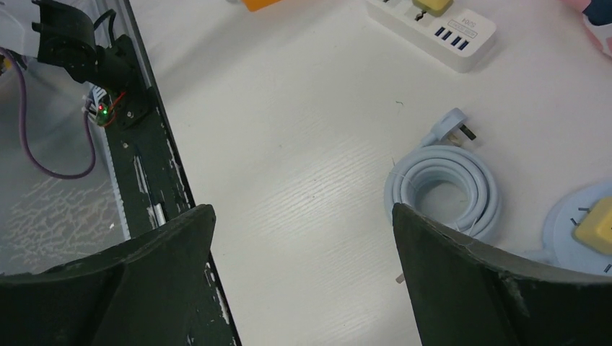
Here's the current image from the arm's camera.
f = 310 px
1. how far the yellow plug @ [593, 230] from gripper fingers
Around 9.0 inches to the yellow plug @ [593, 230].
